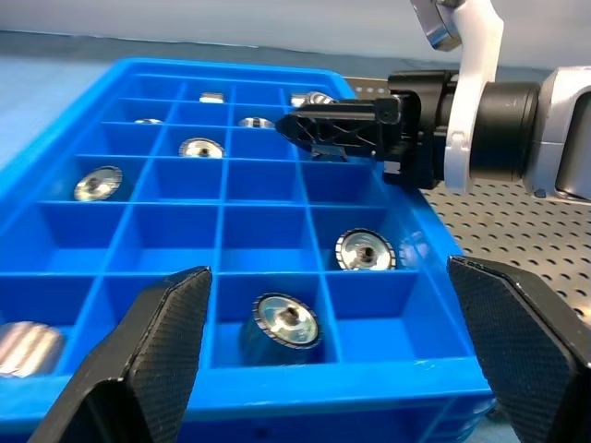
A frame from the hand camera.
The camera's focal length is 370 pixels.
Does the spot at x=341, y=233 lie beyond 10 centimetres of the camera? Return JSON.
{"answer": true}
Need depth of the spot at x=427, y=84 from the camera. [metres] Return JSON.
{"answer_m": 0.199}
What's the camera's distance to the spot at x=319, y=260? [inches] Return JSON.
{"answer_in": 8.3}
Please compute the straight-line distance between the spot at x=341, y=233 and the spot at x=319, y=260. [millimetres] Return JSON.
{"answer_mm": 47}
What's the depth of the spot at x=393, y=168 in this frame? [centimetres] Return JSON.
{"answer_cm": 21.9}
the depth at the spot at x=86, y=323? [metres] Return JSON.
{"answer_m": 0.153}
